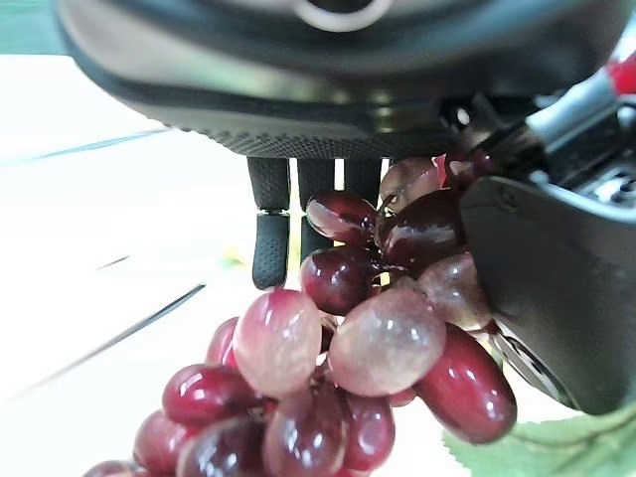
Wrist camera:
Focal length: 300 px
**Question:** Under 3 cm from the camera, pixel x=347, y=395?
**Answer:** No

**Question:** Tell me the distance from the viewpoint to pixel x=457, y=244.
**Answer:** 8.3 cm

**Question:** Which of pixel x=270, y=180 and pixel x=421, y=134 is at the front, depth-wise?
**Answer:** Pixel x=421, y=134

